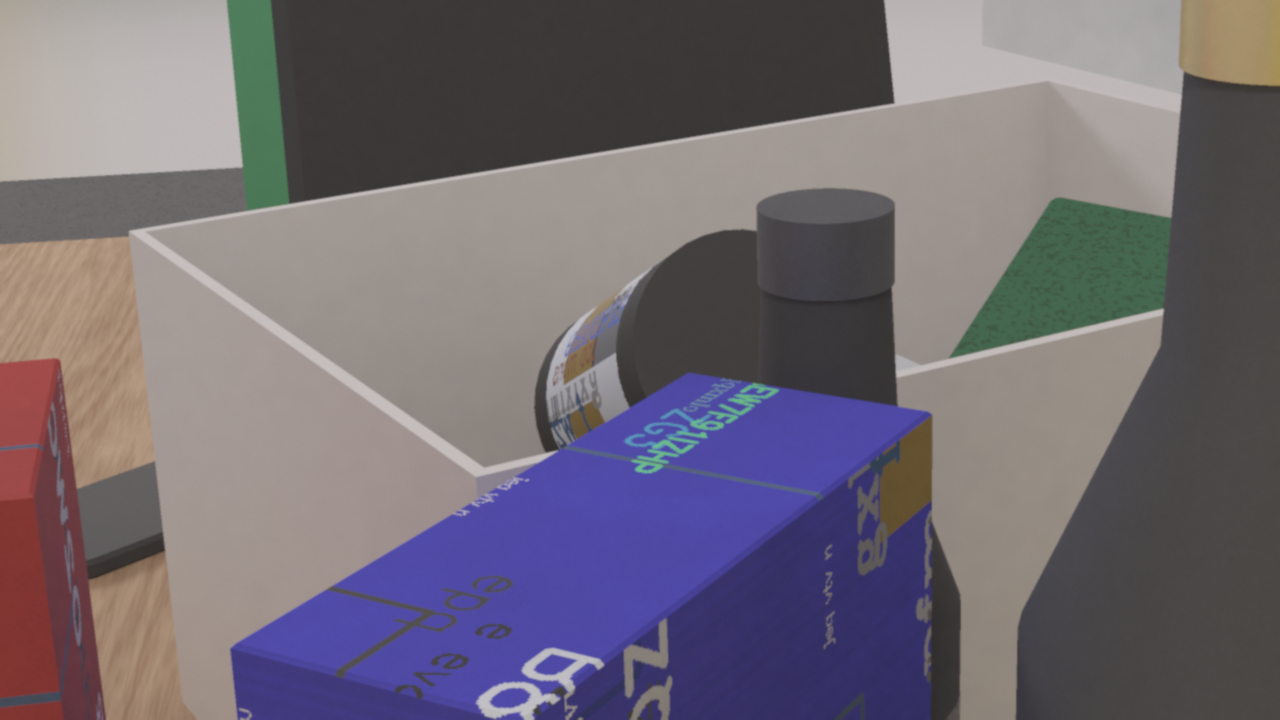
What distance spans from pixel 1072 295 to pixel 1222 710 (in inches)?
14.14

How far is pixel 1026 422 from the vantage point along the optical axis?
0.580 metres

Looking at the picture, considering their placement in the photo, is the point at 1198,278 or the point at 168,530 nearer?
the point at 1198,278

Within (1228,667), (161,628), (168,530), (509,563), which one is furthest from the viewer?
(161,628)

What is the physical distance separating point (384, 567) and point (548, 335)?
1.400ft

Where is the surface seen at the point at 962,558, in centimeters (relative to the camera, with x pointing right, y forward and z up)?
(8.5, 58.2, -5.2)

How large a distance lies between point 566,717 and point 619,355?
282 millimetres

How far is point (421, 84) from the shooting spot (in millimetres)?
1255

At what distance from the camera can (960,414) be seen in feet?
1.864

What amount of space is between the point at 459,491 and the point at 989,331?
22.5cm

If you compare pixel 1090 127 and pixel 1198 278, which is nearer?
pixel 1198 278

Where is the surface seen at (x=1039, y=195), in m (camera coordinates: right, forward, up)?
(0.162, 0.899, 0.067)

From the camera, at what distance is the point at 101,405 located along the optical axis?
42.07 inches

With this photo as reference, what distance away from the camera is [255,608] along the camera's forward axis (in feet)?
2.206

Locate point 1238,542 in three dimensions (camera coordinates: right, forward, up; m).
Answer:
(0.093, 0.343, -0.028)

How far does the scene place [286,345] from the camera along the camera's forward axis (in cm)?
60.0

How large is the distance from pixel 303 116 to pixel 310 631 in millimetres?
918

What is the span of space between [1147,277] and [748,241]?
0.503 feet

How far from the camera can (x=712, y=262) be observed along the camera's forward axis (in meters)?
0.610

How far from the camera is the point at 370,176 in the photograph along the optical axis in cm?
124.8

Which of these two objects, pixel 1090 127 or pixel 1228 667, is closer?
pixel 1228 667

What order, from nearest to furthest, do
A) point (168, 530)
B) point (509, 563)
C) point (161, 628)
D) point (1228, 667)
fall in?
1. point (1228, 667)
2. point (509, 563)
3. point (168, 530)
4. point (161, 628)

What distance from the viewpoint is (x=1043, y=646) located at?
1.202 feet
